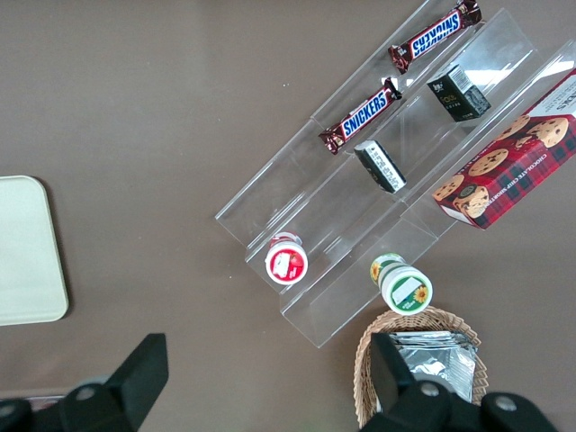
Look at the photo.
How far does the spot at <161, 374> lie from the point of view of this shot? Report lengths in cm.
Somewhere near 13.4 centimeters.
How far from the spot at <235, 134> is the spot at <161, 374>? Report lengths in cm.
Best guess: 48.9 centimeters.
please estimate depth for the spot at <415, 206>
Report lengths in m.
Estimated at 0.475 meters.
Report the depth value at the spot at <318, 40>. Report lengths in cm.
Its depth is about 56.4 centimeters.
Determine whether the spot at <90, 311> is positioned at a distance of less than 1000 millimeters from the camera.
yes
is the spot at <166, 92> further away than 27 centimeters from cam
yes
